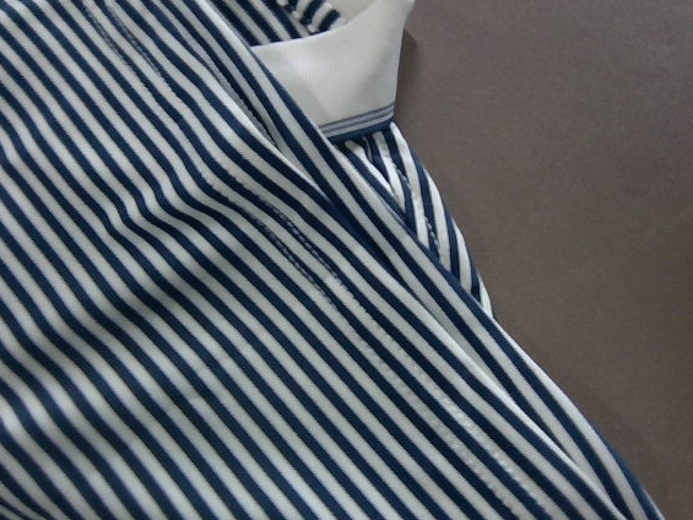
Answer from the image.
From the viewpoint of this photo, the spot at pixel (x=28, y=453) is 6 in away.
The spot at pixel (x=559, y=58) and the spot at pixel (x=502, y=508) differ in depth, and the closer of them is the spot at pixel (x=502, y=508).
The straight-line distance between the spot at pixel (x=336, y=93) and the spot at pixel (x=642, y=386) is 5 in.
